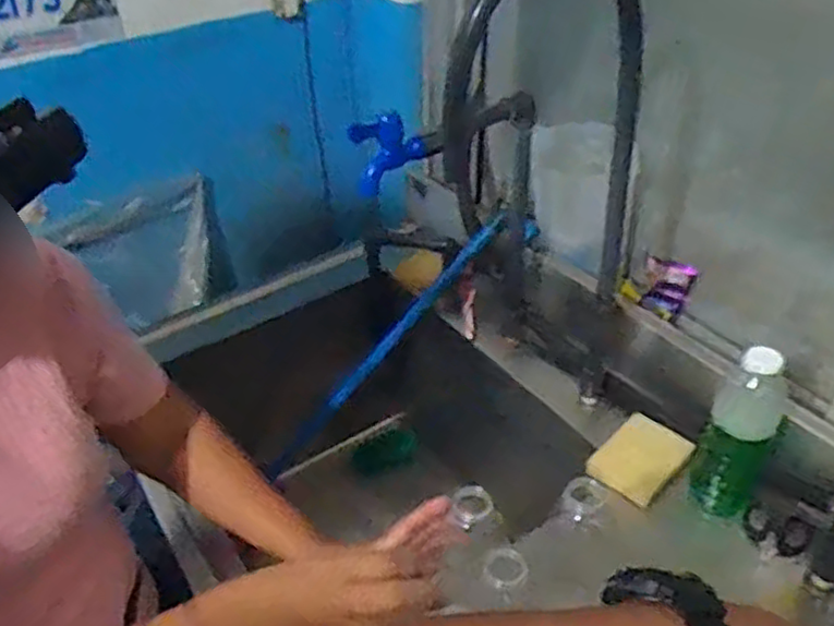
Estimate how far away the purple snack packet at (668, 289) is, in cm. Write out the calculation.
Opposite edges: (678, 261), (663, 319)
True size ≈ 8.3 cm
Size in pixels = sqrt((678 - 663)^2 + (319 - 261)^2) = 60 px
Focal length ≈ 720 px
Depth = focal length * true size / size in pixels = 720 * 8.3 / 60 = 99.6 cm
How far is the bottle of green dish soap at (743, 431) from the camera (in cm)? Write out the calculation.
Opposite edges: (773, 348), (709, 515)
True size ≈ 18.2 cm
Size in pixels = sqrt((773 - 709)^2 + (515 - 348)^2) = 179 px
Depth = focal length * true size / size in pixels = 720 * 18.2 / 179 = 73.2 cm
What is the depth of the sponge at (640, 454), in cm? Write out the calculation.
Opposite edges: (609, 436), (674, 478)
True size ≈ 8.8 cm
Size in pixels = sqrt((674 - 609)^2 + (478 - 436)^2) = 77 px
Depth = focal length * true size / size in pixels = 720 * 8.8 / 77 = 82.3 cm
